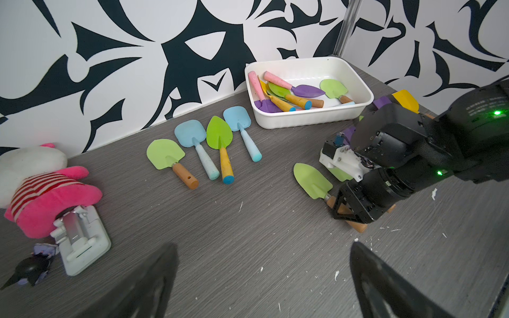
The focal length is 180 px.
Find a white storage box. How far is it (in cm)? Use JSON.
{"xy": [299, 71], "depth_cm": 63.0}
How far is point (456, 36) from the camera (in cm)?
51.7
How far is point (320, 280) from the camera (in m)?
0.313
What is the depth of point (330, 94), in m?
0.600
